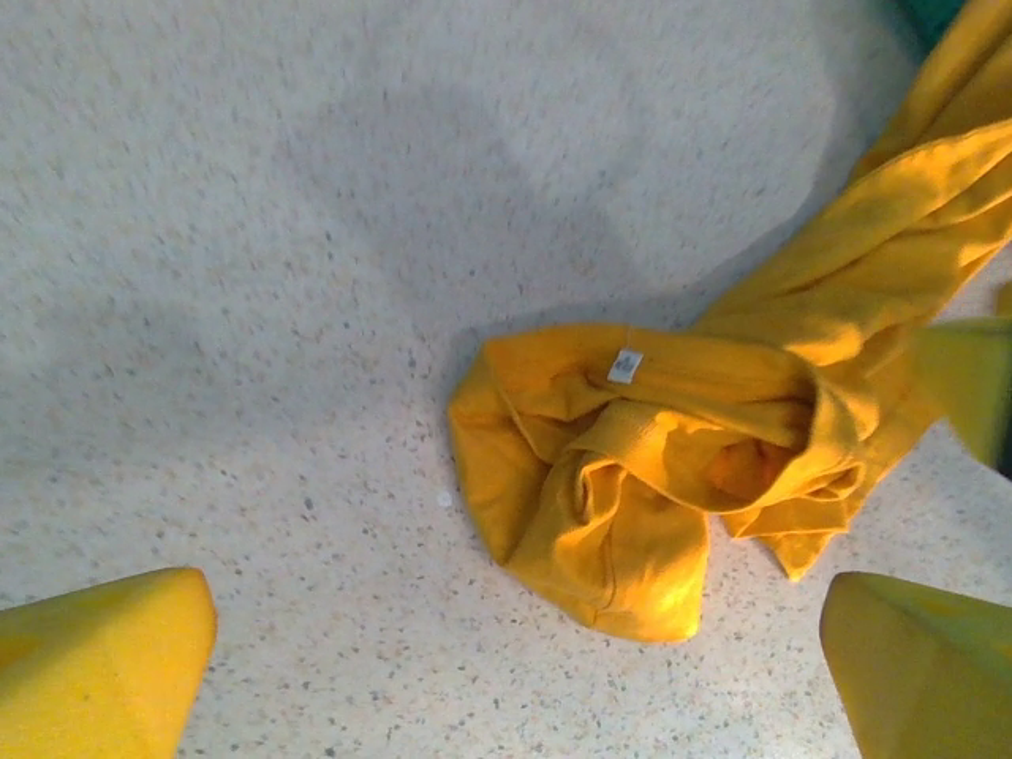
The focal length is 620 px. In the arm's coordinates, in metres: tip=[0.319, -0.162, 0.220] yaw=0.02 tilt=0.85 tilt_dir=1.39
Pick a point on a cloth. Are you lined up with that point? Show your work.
Cloth: pixel (764, 418)
Where the gripper would land if lowered straight down: (416, 606)
Offset right in the picture ≈ 0.146 m
Offset up in the picture ≈ 0.080 m
Picture right, in the arm's axes = (cos(yaw), sin(yaw)) = (cos(0.02), sin(0.02)) = (1.000, 0.020)
Picture up, in the arm's axes = (-sin(yaw), cos(yaw)) = (-0.020, 1.000)
Move = offset right × picture right + offset up × picture up = 0.146 × (1.000, 0.020) + 0.080 × (-0.020, 1.000) = (0.144, 0.083) m
Goal = tip + move = (0.319, -0.162) + (0.144, 0.083) = (0.463, -0.079) m
Distance to move = √(0.144² + 0.083²) = 0.166 m
Lined up (within 0.02 m)? 0.166 ≥ 0.02, so no
